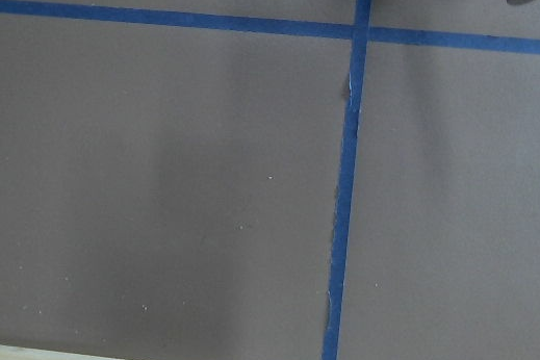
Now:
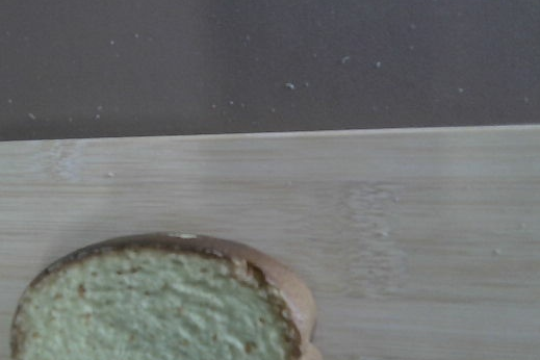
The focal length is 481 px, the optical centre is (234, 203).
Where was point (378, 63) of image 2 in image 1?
[38, 313]
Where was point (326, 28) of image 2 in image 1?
[15, 291]
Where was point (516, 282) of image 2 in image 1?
out of view
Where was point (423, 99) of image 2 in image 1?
[57, 334]
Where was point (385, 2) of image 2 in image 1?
[44, 283]
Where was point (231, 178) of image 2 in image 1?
out of view
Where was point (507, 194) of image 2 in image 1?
out of view
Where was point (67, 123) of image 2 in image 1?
out of view
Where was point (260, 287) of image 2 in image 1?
out of view
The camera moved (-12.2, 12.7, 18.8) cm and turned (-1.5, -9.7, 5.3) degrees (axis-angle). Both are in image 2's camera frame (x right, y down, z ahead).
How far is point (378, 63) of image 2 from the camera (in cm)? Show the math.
In image 1: (38, 313)
Lens distortion: small
With the camera's turn undone = (38, 313) rotated by (1.5, 9.7, -5.3) degrees = (138, 308)
Disparity in y = 308 - 63 = 245 px
Pixels from centre = 308 - 203 = 105 px
Depth = (focal length * move down - pixels from centre * move ahead) / disparity = (481 * 12.7 - 105 * 18.8) / 245 = (6108.7 - 1974) / 245 = 4134.7 / 245 = 16.9 cm
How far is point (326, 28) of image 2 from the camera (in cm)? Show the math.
In image 1: (15, 291)
Lens distortion: small
With the camera's turn undone = (15, 291) rotated by (1.5, 9.7, -5.3) degrees = (115, 288)
Disparity in y = 288 - 28 = 260 px
Pixels from centre = 288 - 203 = 85 px
Depth = (focal length * move down - pixels from centre * move ahead) / disparity = (481 * 12.7 - 85 * 18.8) / 260 = (6108.7 - 1598) / 260 = 4510.7 / 260 = 17.3 cm
